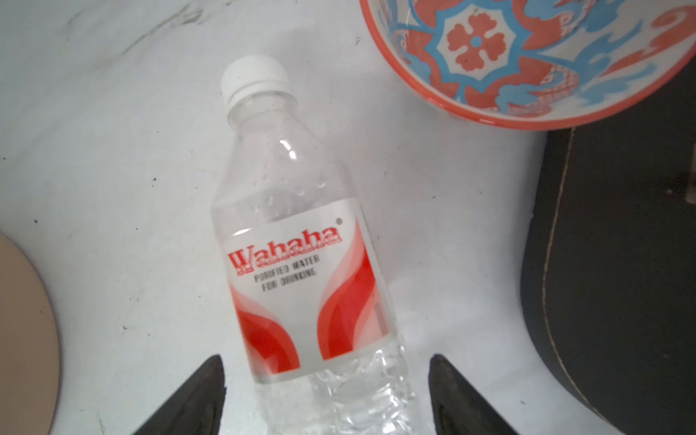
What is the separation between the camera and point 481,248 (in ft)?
0.48

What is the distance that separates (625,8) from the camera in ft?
0.39

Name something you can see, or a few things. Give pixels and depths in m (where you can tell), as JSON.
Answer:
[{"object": "patterned orange-blue bowl", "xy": [533, 42], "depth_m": 0.142}, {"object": "clear water bottle", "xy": [305, 248]}]

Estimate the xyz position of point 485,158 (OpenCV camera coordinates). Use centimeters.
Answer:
(7.4, -3.0, 15.1)

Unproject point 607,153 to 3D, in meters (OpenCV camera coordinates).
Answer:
(0.118, -0.027, 0.131)

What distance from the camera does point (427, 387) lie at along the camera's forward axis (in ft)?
0.47

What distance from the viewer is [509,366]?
0.468 ft

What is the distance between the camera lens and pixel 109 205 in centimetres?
15.7

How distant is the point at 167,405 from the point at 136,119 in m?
0.17

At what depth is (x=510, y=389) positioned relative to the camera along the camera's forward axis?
0.465 feet

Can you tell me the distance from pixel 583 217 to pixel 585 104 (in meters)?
0.05

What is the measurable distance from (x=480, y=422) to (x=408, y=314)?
0.08 metres

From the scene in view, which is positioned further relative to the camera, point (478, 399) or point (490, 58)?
point (490, 58)

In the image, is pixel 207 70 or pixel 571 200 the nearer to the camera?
pixel 571 200

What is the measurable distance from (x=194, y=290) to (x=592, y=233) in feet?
0.67

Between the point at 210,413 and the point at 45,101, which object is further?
the point at 45,101

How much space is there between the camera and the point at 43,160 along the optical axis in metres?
0.16

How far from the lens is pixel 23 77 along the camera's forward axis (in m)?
0.17
